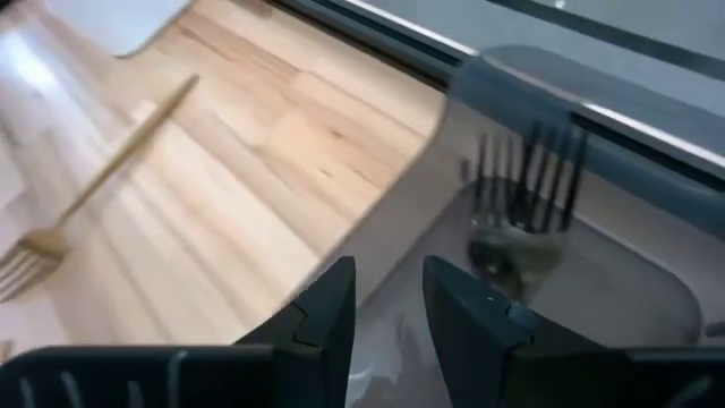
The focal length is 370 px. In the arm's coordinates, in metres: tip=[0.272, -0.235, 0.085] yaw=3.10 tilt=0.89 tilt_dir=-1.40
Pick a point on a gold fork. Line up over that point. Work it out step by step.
Gold fork: at (31, 260)
Going straight down, the gripper lands at: (424, 324)
Error right in the picture ≈ -0.271 m
Error up in the picture ≈ 0.053 m
Picture right, in the arm's axes = (cos(yaw), sin(yaw)) = (cos(3.10), sin(3.10)) = (-0.999, 0.042)
Picture up, in the arm's axes = (-sin(yaw), cos(yaw)) = (-0.042, -0.999)
Move = error right · picture right + error up · picture up = -0.271 · (-0.999, 0.042) + 0.053 · (-0.042, -0.999) = (0.269, -0.064) m
New position = tip + move = (0.272, -0.235) + (0.269, -0.064) = (0.541, -0.299) m
Distance to move = √(0.269² + (-0.064)²) = 0.277 m
Lined up to begin with (within 0.02 m)? 0.277 ≥ 0.02, so no
